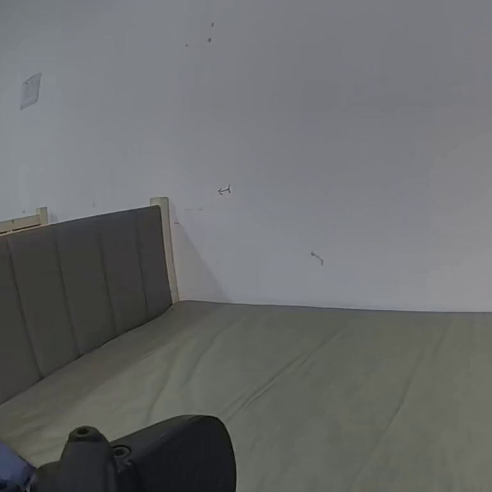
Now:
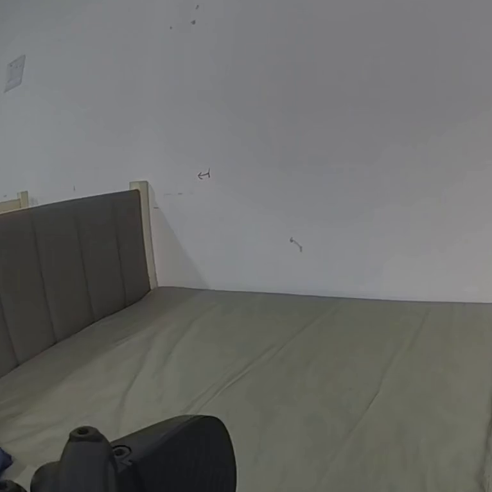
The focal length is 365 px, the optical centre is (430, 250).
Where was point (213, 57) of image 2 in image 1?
[230, 74]
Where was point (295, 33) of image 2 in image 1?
[310, 49]
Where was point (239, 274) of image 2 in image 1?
[260, 288]
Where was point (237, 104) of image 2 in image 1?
[256, 120]
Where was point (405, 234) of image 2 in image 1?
[425, 245]
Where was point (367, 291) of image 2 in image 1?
[388, 303]
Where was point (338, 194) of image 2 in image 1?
[358, 207]
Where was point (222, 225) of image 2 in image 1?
[243, 240]
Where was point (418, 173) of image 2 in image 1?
[436, 186]
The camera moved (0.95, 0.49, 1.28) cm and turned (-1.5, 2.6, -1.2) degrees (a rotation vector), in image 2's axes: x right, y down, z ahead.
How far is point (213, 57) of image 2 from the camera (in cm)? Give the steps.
Match in image 1: (230, 74)
Lens distortion: too large to triangulate
Depth by eye ≈ 95.4 cm
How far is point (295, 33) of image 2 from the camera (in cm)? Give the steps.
Match in image 1: (310, 49)
Lens distortion: too large to triangulate
Depth by eye ≈ 95.4 cm
